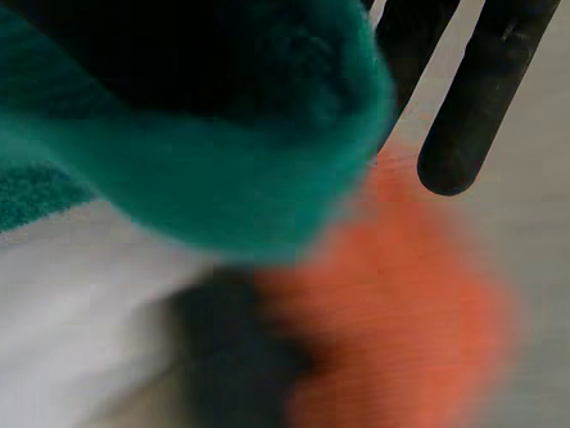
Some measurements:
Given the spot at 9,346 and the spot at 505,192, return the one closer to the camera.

The spot at 9,346 is in front.

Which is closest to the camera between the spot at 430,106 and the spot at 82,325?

The nearer one is the spot at 82,325.

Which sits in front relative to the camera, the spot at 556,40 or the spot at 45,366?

Going with the spot at 45,366.

